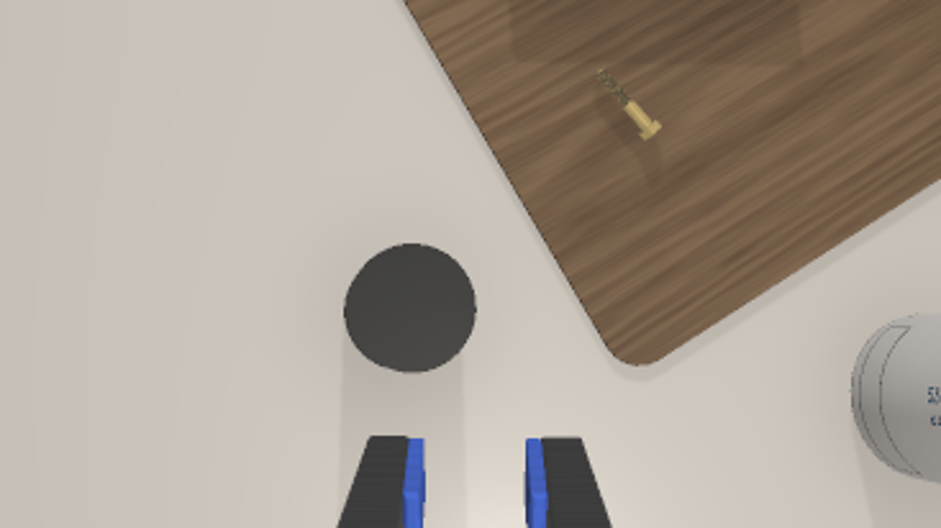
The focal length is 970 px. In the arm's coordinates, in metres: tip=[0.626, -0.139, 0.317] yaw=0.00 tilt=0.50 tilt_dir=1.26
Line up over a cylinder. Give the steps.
Cylinder: pixel (411, 308)
Spot straight below the gripper: (367, 387)
Offset right in the picture: about 0.014 m
Offset up in the picture: about 0.031 m
Picture right, in the arm's axes = (cos(yaw), sin(yaw)) = (cos(0.00), sin(0.00)) = (1.000, 0.000)
Picture up, in the arm's axes = (-sin(yaw), cos(yaw)) = (0.000, 1.000)
Move = offset right * picture right + offset up * picture up = 0.014 * (1.000, 0.000) + 0.031 * (0.000, 1.000) = (0.014, 0.031) m
Goal = tip + move = (0.626, -0.139) + (0.014, 0.031) = (0.640, -0.108) m
Distance to move = sqrt(0.014^2 + 0.031^2) = 0.034 m
Lined up to begin with (within 0.02 m)? 0.034 >= 0.02, so no
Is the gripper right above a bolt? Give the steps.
Bolt: pixel (629, 106)
Spot straight below the gripper: (367, 387)
Offset right in the picture: about 0.112 m
Offset up in the picture: about 0.123 m
Picture right, in the arm's axes = (cos(yaw), sin(yaw)) = (cos(0.00), sin(0.00)) = (1.000, 0.000)
Picture up, in the arm's axes = (-sin(yaw), cos(yaw)) = (0.000, 1.000)
Move = offset right * picture right + offset up * picture up = 0.112 * (1.000, 0.000) + 0.123 * (0.000, 1.000) = (0.112, 0.123) m
Goal = tip + move = (0.626, -0.139) + (0.112, 0.123) = (0.738, -0.016) m
Distance to move = sqrt(0.112^2 + 0.123^2) = 0.166 m
Lined up (within 0.02 m)? 0.166 >= 0.02, so no
